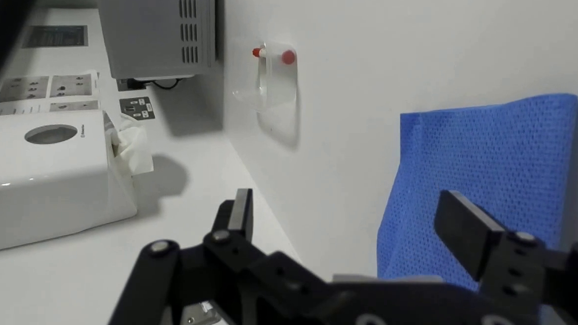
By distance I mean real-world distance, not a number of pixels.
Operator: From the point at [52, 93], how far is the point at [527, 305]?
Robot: 126.4 cm
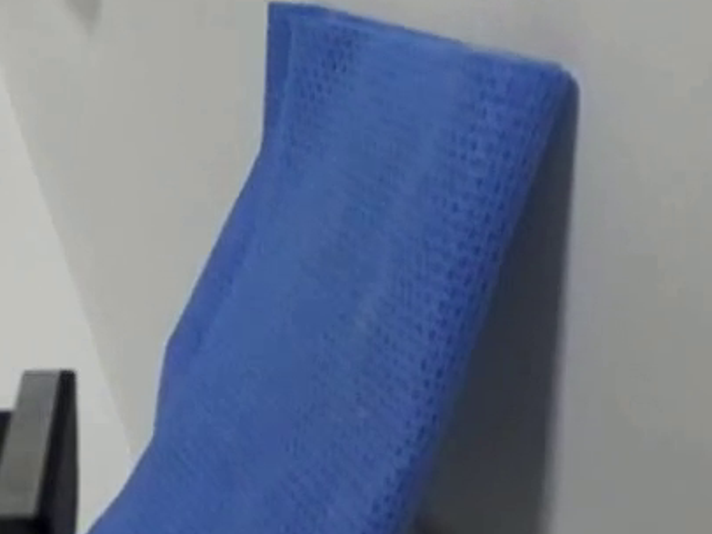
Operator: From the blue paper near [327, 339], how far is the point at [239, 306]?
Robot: 5.2 cm
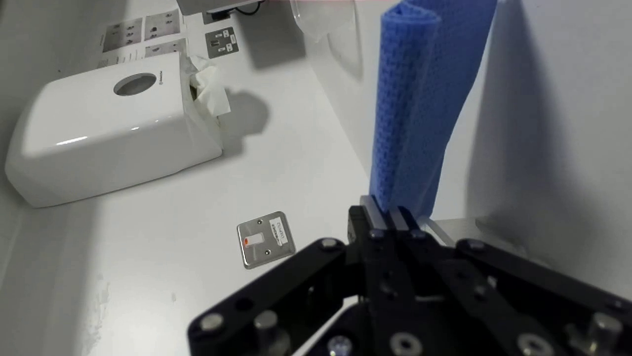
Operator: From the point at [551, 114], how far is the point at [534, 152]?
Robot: 2.9 cm
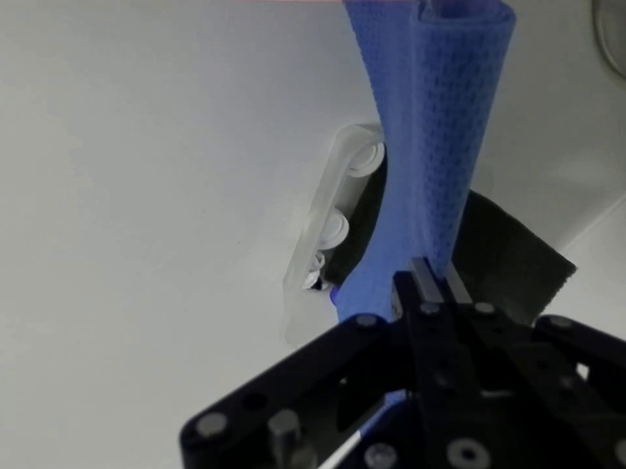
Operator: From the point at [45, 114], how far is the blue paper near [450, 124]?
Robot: 20.6 cm
